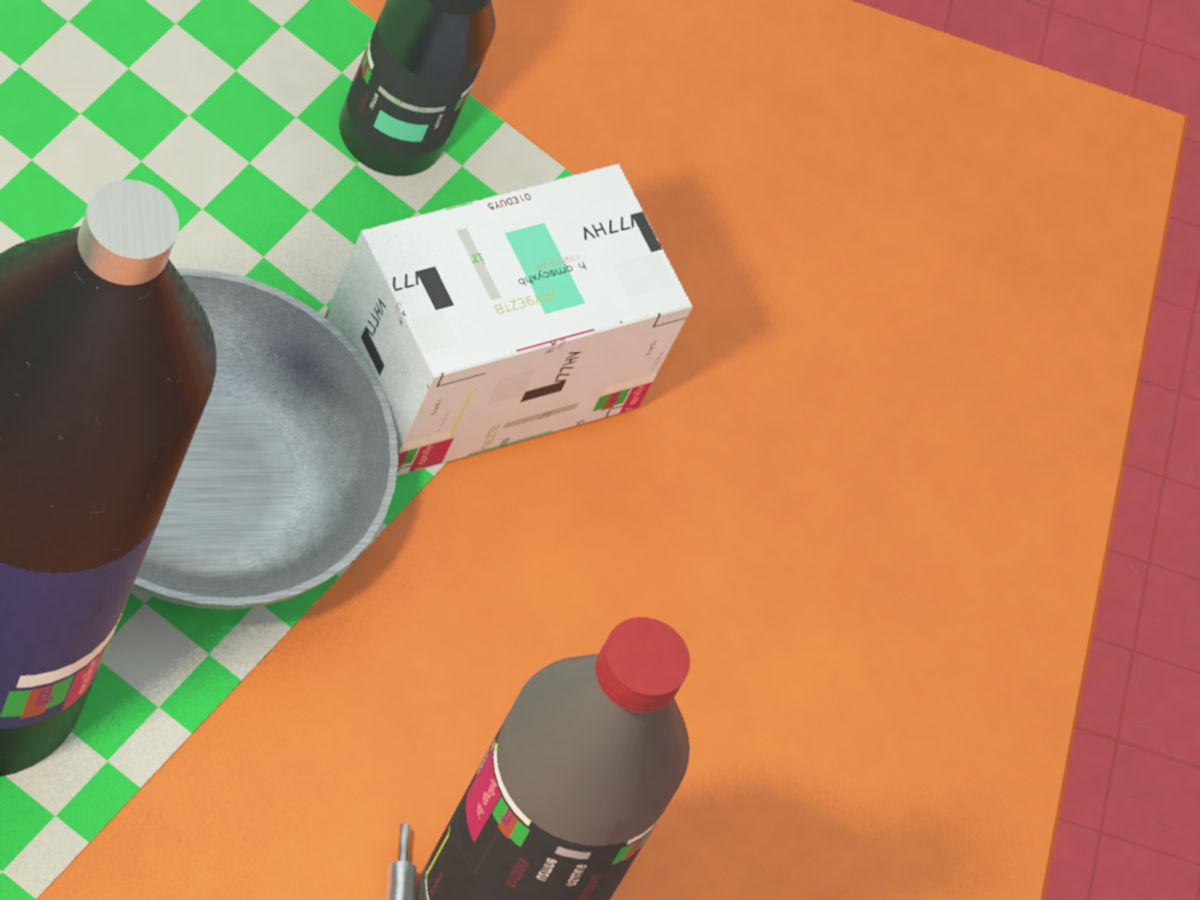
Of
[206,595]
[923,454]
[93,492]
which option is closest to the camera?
[93,492]

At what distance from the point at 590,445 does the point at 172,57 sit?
0.753 feet

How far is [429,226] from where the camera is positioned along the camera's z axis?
6.800ft

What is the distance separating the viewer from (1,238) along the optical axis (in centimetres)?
211.2

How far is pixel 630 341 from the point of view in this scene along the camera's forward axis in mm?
2090

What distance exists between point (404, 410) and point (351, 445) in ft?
0.092

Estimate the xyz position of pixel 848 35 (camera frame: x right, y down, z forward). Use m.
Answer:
(0.103, -0.172, 2.275)

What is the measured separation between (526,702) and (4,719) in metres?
0.194

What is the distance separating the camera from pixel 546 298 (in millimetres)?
2070

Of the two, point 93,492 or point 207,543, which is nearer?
point 93,492

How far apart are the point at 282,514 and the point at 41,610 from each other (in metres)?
0.208

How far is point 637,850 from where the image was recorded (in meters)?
1.937

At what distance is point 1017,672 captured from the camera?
7.015 ft

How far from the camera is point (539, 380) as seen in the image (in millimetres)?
2085

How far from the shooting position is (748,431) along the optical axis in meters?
2.161

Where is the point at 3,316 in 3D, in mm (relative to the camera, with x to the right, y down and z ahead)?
(-195, -44, 1792)

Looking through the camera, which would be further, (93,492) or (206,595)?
(206,595)
